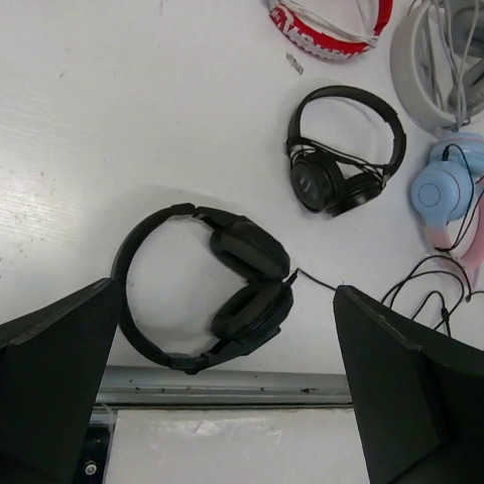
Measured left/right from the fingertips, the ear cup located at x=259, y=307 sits 2 cm to the right.
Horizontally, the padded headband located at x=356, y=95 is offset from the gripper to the right.
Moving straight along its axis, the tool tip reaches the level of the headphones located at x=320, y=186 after 24 cm.
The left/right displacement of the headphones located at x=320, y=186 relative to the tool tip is 9 cm to the right.
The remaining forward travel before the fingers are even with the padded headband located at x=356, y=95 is 39 cm.
